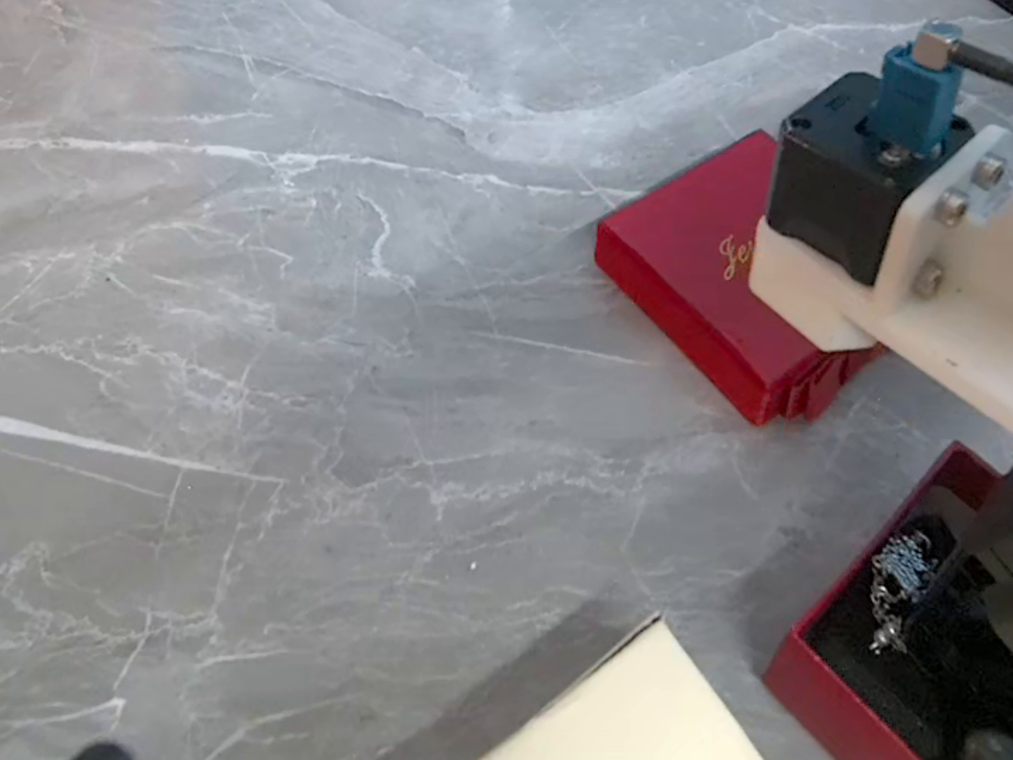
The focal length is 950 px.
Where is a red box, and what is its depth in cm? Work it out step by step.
Pixel: (680, 238)
Edges: (673, 179), (811, 420)
Apparent size = √((811 - 673)² + (420 - 179)²) = 278 px
Actual size ≈ 9.5 cm
Depth = focal length × actual size / apparent size = 950 × 9.5 / 278 = 32.5 cm
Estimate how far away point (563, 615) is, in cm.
27.2
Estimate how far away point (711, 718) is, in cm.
22.1
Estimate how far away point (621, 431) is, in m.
0.31
